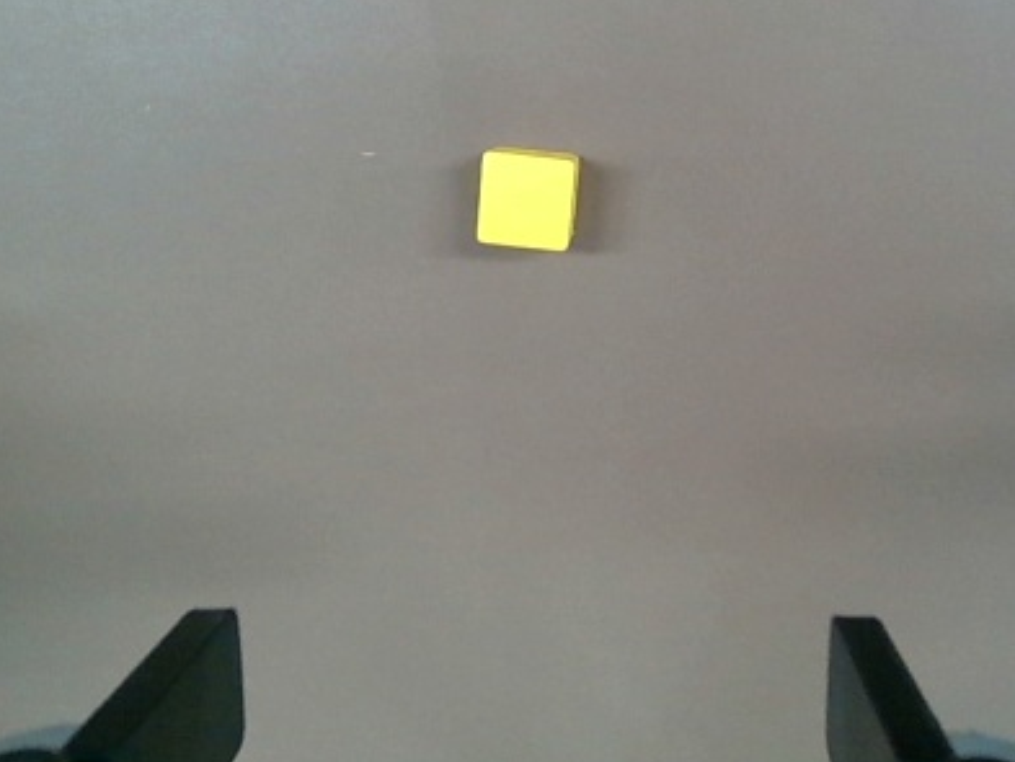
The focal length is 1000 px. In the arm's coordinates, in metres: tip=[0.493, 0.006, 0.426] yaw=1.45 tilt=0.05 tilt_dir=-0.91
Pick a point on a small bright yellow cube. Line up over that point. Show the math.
Small bright yellow cube: at (528, 184)
Going straight down, the gripper lands at: (613, 265)
Gap right in the picture ≈ -0.042 m
Gap up in the picture ≈ 0.051 m
Picture right, in the arm's axes = (cos(yaw), sin(yaw)) = (cos(1.45), sin(1.45)) = (0.121, 0.993)
Picture up, in the arm's axes = (-sin(yaw), cos(yaw)) = (-0.993, 0.121)
Move = gap right × picture right + gap up × picture up = -0.042 × (0.121, 0.993) + 0.051 × (-0.993, 0.121) = (-0.056, -0.036) m
Target = tip + move = (0.493, 0.006) + (-0.056, -0.036) = (0.437, -0.030) m
Length of the move = √((-0.056)² + (-0.036)²) = 0.067 m
Lined up before moving (within 0.02 m)? 0.067 ≥ 0.02, so no
